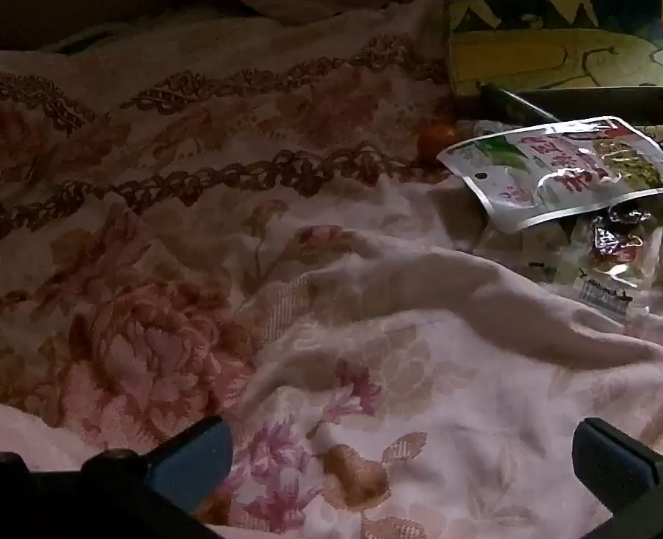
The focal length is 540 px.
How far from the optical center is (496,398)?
24.1 centimetres

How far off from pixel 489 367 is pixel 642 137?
8.82 inches

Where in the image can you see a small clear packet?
(610,254)

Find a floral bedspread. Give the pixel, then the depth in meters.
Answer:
(181,225), 0.394 meters

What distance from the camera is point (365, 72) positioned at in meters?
0.485

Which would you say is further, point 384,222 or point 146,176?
point 146,176

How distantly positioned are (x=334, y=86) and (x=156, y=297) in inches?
10.06

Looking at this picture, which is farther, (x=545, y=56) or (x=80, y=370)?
(x=545, y=56)

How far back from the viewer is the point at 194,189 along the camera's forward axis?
0.423m

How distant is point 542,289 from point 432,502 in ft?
0.397

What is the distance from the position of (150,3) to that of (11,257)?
61.9 cm

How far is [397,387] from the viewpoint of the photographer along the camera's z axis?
260 millimetres

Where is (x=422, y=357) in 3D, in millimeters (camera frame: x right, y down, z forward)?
(46, 45, 266)

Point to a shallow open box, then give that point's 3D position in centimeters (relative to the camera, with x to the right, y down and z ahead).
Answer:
[628, 96], at (23.5, -14.4, 36.8)

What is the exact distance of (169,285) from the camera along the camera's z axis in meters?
0.338

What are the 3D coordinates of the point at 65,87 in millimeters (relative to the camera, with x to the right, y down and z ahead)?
(-332, -223, 575)

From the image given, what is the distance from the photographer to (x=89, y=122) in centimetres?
55.6

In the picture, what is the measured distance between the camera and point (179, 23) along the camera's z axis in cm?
73.2

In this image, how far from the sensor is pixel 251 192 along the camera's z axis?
405mm

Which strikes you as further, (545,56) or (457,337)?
(545,56)
